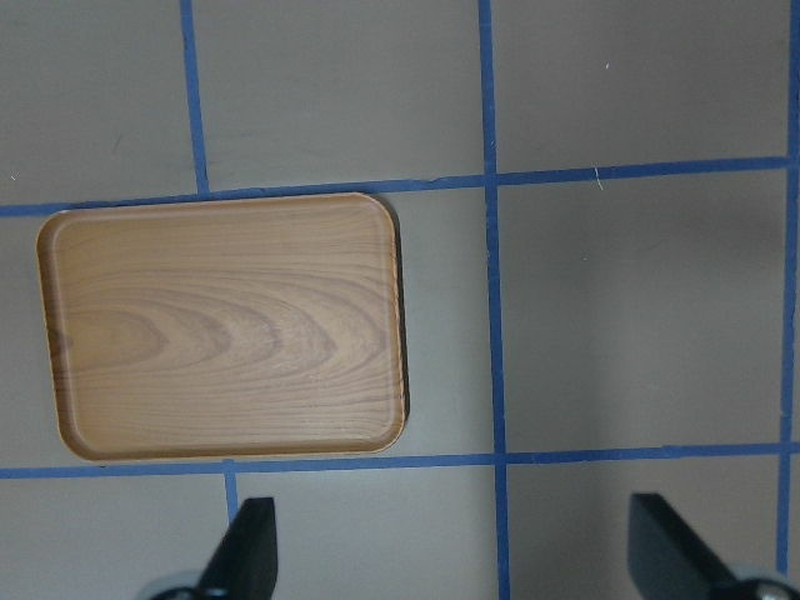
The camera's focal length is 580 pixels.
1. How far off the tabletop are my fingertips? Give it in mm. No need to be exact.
~339 millimeters
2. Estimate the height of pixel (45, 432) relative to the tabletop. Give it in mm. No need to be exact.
~0 millimeters
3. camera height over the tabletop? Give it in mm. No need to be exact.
~491 millimeters
